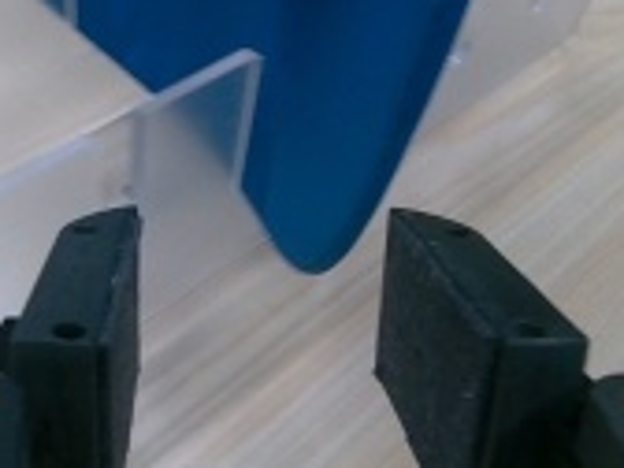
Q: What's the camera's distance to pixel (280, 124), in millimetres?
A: 167 millimetres
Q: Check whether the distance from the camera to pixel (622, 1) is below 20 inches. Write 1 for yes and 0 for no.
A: 1
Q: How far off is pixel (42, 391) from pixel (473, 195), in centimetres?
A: 17.8 centimetres
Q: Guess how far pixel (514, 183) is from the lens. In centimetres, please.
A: 24.3 centimetres
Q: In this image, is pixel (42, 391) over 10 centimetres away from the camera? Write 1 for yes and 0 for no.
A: 0
